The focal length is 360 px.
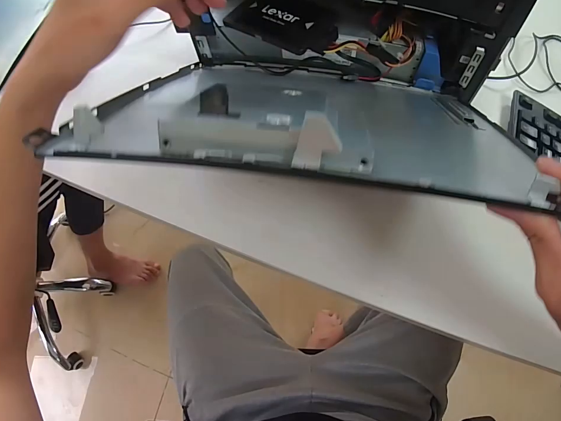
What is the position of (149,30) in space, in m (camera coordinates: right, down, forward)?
(-0.179, -0.256, 0.439)

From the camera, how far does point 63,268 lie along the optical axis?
3.356 ft

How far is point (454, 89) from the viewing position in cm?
34.3

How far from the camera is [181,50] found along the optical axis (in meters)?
0.453

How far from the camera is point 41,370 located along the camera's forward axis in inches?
38.74

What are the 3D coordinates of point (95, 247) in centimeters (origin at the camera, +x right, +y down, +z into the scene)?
(-54.3, 10.3, 95.9)

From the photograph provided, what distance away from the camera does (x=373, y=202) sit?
33.4 centimetres

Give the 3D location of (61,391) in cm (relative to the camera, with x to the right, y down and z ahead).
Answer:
(-75.4, 61.1, 95.9)

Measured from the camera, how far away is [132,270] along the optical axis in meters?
1.040

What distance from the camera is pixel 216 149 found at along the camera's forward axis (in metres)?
0.145

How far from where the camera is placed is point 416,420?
436 mm

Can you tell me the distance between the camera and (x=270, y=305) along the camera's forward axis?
3.157ft
